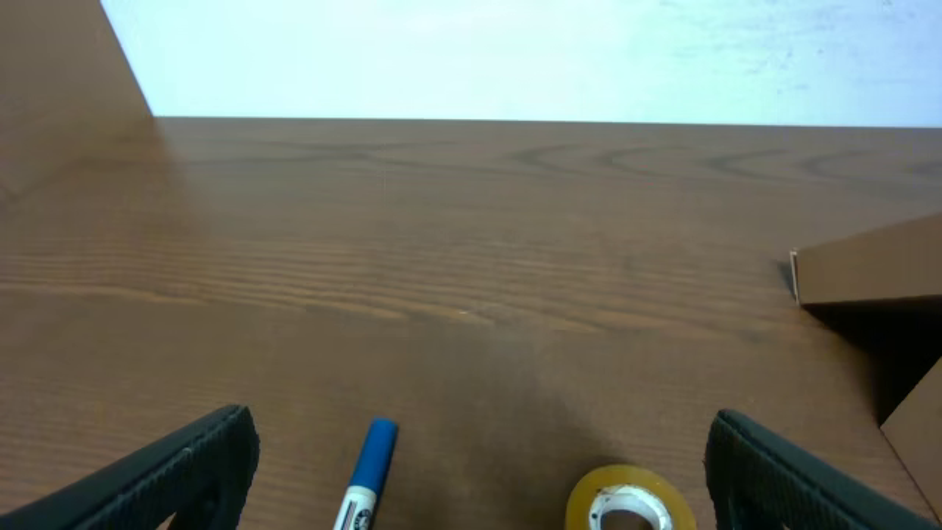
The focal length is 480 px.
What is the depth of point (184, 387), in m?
0.294
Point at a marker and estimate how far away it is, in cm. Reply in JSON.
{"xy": [364, 490], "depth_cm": 22.5}
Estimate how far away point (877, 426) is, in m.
0.255
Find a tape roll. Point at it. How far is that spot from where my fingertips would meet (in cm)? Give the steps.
Where the fingertips would meet: at (470, 435), depth ~ 9.5 cm
Tape roll: at (620, 486), depth ~ 21.9 cm
Ahead = object depth - fingertip depth = 21.9 - 9.5 = 12.4 cm
Right of the fingertips ~ 6.8 cm
Down from the fingertips ~ 6.8 cm
Total distance = sqrt(ahead**2 + right**2 + down**2) = sqrt(12.4**2 + 6.8**2 + 6.8**2) = 15.7 cm
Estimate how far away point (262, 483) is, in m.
0.245
